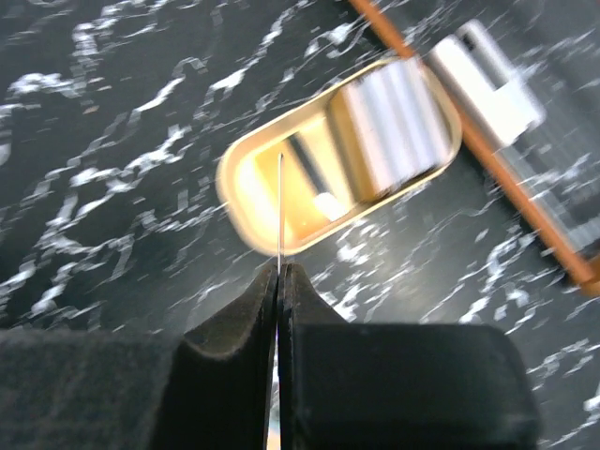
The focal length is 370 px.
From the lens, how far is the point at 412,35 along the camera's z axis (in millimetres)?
332

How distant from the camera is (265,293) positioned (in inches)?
4.12

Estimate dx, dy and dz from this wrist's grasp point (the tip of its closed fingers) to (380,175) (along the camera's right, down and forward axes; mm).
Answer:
(66, -55, 121)

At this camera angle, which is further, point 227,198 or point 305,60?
point 305,60

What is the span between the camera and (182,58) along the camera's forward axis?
1.118 feet

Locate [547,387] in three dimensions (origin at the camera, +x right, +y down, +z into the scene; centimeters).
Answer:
(21.4, 13.8, 31.7)

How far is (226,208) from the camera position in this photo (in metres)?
0.33

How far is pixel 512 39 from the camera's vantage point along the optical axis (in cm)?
32.8

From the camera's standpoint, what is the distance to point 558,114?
32.4cm

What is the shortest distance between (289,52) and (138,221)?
0.21m

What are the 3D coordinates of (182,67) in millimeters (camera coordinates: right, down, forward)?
(-110, -150, 341)

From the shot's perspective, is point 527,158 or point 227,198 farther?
point 527,158

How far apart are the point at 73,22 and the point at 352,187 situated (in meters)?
0.31

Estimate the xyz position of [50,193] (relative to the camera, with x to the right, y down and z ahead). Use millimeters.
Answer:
(-235, -33, 342)

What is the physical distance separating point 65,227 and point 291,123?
23.1 cm

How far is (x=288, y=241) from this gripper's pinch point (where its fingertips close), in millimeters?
177

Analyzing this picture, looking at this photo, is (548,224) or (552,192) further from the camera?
(552,192)

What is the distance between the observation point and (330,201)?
12.81 inches

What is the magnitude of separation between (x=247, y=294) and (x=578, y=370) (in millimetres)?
349

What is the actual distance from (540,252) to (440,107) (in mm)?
158

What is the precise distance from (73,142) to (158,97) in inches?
3.57

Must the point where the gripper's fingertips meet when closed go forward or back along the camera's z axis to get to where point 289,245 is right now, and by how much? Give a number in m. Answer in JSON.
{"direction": "forward", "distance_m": 0.177}

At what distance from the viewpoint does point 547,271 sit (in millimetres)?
320

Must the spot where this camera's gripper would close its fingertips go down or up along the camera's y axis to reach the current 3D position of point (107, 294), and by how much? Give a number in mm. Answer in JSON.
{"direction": "down", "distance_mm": 44}

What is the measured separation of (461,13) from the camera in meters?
0.33
